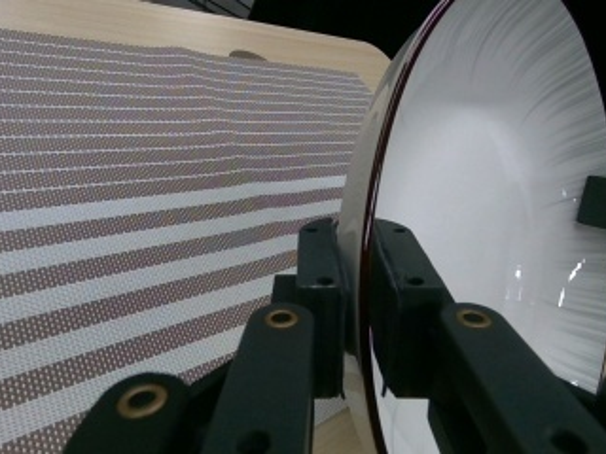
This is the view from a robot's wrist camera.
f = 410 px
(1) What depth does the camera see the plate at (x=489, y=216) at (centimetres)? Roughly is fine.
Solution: The plate at (x=489, y=216) sits about 18 cm away.
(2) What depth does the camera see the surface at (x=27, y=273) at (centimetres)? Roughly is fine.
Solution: The surface at (x=27, y=273) sits about 19 cm away.
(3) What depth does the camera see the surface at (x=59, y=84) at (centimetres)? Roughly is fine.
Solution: The surface at (x=59, y=84) sits about 27 cm away.
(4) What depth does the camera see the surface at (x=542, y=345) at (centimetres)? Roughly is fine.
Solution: The surface at (x=542, y=345) sits about 19 cm away.
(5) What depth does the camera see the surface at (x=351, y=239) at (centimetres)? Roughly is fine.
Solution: The surface at (x=351, y=239) sits about 9 cm away.
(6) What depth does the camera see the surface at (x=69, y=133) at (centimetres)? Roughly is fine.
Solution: The surface at (x=69, y=133) sits about 24 cm away.
